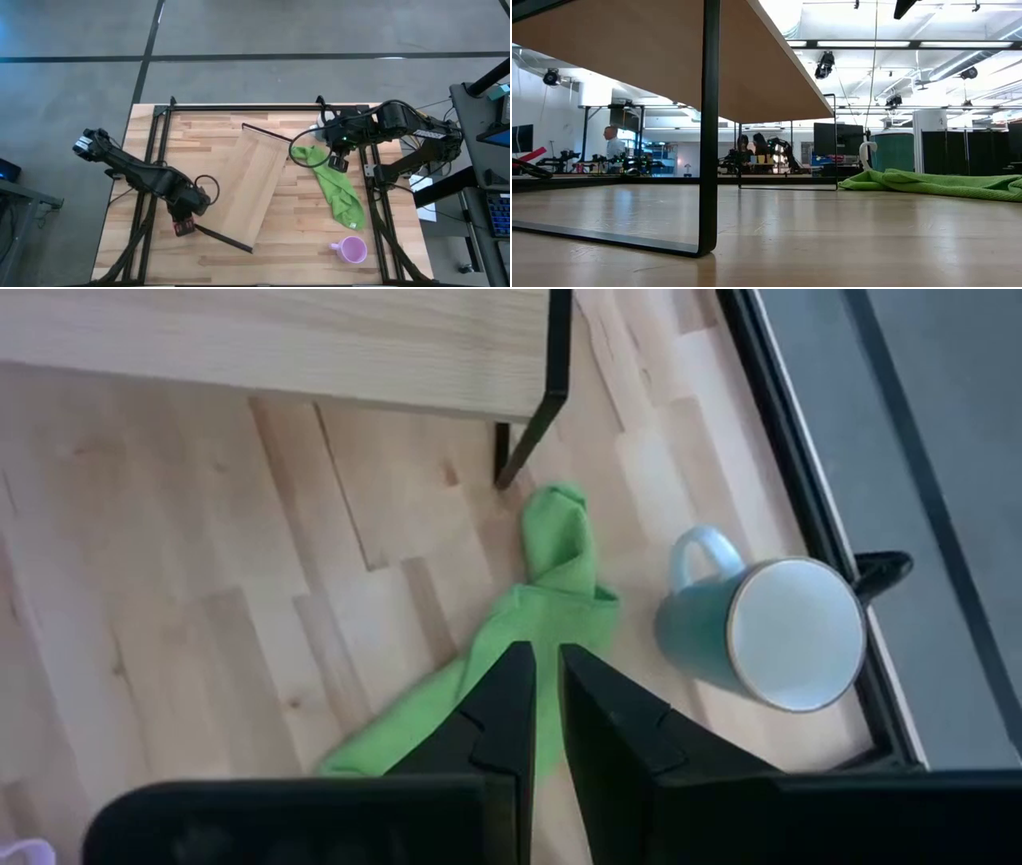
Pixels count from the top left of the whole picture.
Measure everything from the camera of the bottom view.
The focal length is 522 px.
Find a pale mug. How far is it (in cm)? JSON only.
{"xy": [767, 629], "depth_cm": 30.9}
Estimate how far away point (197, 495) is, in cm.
37.2
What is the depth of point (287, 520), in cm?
38.1
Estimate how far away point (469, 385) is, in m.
0.261
